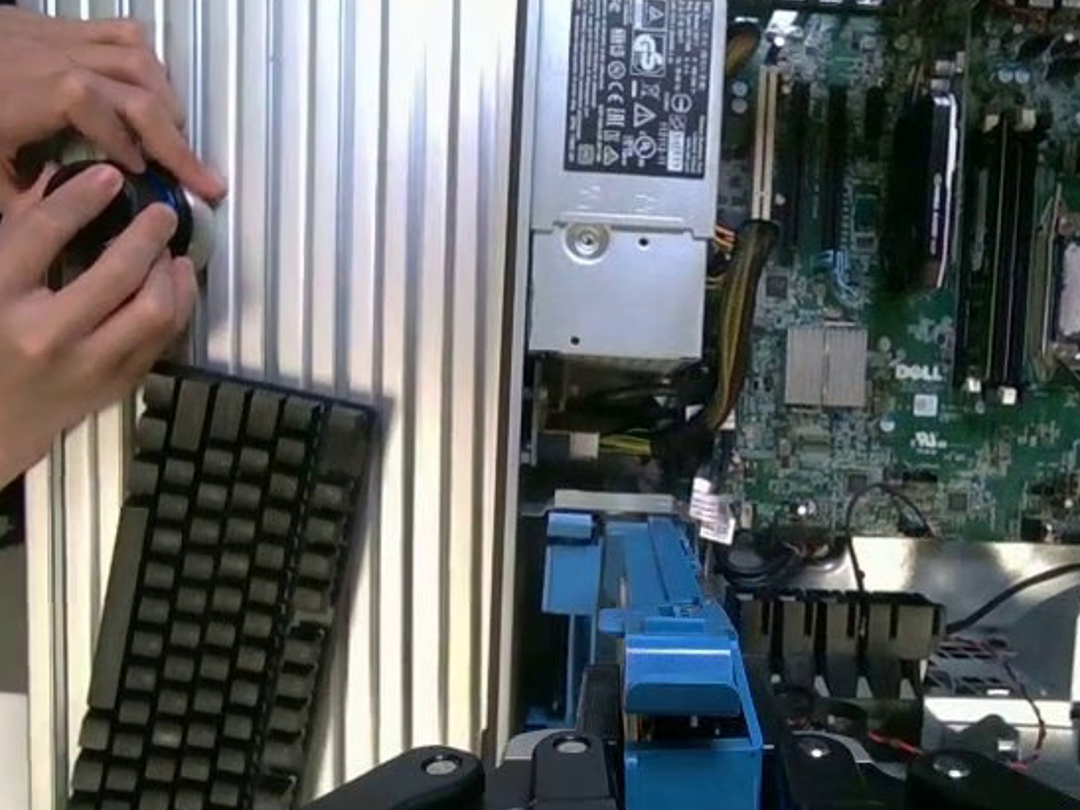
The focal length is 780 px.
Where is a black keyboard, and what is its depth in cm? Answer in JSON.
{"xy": [249, 469], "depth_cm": 41.3}
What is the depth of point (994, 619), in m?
0.45
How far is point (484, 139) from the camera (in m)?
0.44
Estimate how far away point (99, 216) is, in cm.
39.1
